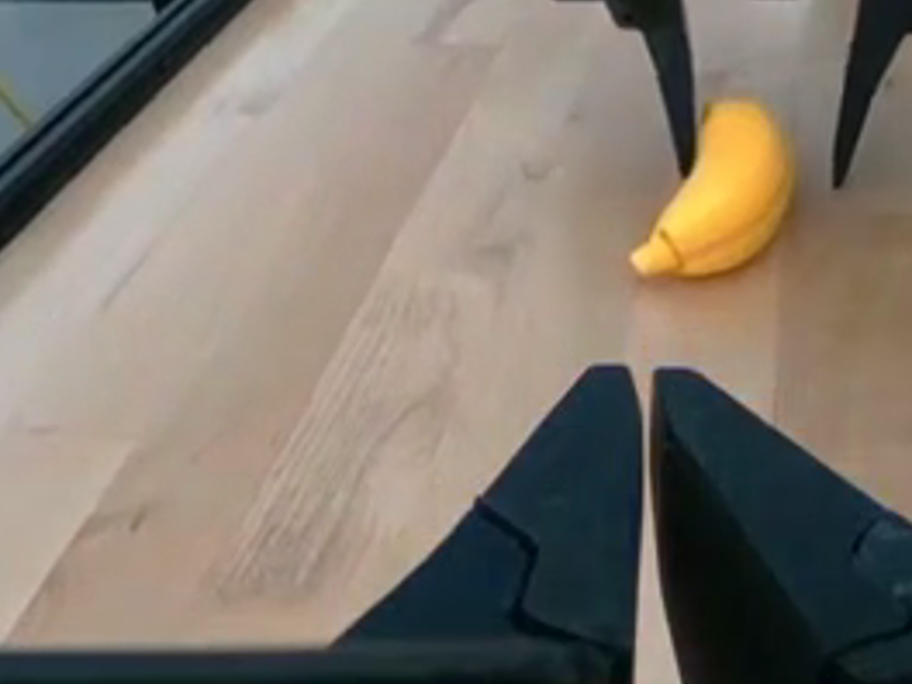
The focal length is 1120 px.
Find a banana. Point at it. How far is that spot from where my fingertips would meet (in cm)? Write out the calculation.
Where the fingertips would meet: pixel (651, 429), depth ≈ 11.0 cm
Banana: pixel (720, 222), depth ≈ 36.1 cm
Ahead = object depth - fingertip depth = 36.1 - 11.0 = 25.1 cm
Right of the fingertips ≈ 4.5 cm
Down from the fingertips ≈ -2.2 cm
Total distance = sqrt(ahead^2 + right^2 + down^2) = sqrt(25.1^2 + 4.5^2 + (-2.2)^2) = 25.6 cm
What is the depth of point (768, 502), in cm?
7.6
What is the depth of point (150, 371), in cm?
36.7
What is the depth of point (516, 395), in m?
0.338
